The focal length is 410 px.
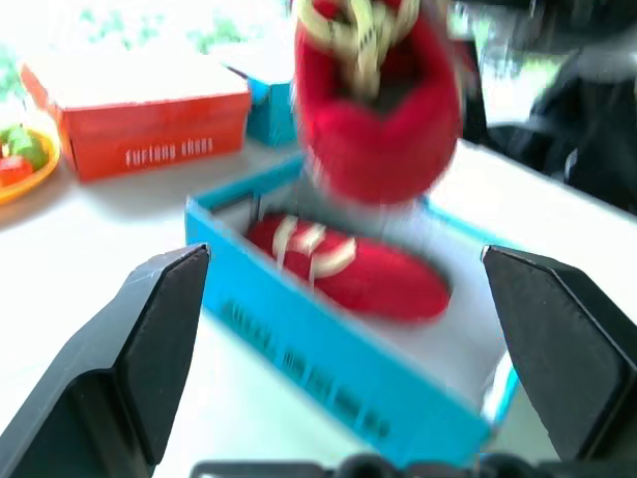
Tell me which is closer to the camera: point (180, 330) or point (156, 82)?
point (180, 330)

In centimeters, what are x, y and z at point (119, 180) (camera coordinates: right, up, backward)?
(-21.5, 6.3, -43.7)

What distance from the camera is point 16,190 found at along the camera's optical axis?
368mm

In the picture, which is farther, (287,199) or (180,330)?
(287,199)

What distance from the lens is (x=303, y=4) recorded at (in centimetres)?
12.3

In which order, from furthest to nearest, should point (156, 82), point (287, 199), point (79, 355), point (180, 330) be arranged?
1. point (156, 82)
2. point (287, 199)
3. point (180, 330)
4. point (79, 355)

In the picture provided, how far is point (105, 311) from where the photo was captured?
0.222 feet

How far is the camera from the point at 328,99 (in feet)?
0.430

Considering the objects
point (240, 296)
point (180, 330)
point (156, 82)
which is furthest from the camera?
point (156, 82)

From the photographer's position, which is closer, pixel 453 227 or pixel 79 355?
pixel 79 355

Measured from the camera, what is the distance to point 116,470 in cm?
6.3

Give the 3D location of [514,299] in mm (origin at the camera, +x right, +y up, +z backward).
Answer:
(43, -13, -90)

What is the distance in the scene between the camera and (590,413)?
0.067 meters

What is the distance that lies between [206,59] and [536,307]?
0.531 m

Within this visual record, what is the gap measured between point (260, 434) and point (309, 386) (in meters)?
0.042

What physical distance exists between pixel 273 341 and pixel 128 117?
278 mm

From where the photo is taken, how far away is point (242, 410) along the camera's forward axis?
25.3 cm

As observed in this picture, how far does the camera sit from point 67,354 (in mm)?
61

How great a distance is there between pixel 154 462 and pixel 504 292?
0.079 metres

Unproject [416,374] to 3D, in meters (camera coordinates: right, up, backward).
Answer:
(0.050, -0.070, -0.211)

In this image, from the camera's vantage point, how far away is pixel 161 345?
0.234 ft

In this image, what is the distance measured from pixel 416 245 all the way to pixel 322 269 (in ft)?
0.260

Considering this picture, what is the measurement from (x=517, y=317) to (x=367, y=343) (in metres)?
0.138
